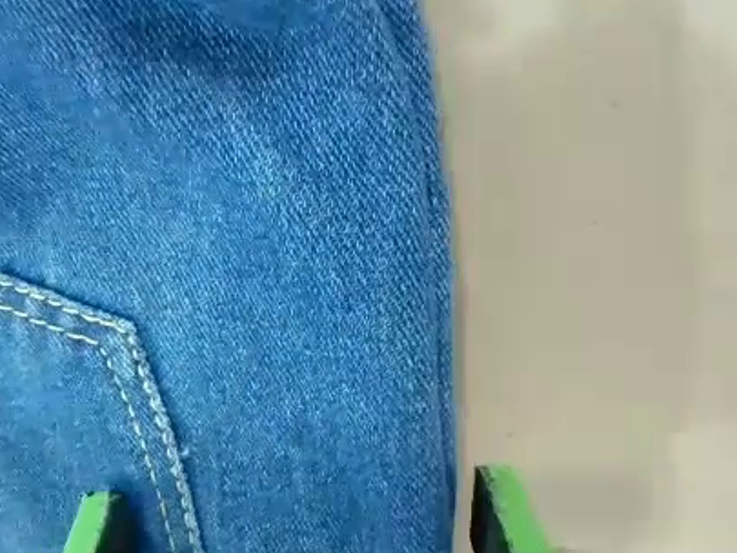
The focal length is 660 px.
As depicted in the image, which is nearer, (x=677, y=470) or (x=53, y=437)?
(x=53, y=437)

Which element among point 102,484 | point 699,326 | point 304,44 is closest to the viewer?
point 304,44

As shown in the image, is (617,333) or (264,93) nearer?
(264,93)

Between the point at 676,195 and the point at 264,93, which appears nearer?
the point at 264,93

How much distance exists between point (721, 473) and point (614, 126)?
104 millimetres

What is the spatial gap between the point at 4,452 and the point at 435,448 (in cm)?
9.6

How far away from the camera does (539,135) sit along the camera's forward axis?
141 mm

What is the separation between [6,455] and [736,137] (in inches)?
7.09

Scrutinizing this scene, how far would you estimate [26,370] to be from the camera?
125 millimetres

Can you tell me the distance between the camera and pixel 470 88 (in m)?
0.140

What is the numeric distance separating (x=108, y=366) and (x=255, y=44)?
2.72 inches

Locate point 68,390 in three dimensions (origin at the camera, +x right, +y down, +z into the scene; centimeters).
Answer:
(-6.1, 2.3, 12.5)

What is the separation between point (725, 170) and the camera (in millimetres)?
136

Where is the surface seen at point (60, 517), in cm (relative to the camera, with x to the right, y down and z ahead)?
(-7.0, 5.5, 13.4)

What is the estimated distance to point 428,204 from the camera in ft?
0.337

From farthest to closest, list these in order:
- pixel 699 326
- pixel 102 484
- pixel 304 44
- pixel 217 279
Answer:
pixel 699 326 > pixel 102 484 > pixel 217 279 > pixel 304 44

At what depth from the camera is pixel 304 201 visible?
0.096m

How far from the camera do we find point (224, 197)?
10.1 centimetres

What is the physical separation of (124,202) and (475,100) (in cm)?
7.7

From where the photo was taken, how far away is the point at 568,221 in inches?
5.81

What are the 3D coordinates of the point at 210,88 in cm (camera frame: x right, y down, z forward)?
(-2.3, -2.8, 9.4)

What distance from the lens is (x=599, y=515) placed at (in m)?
0.178
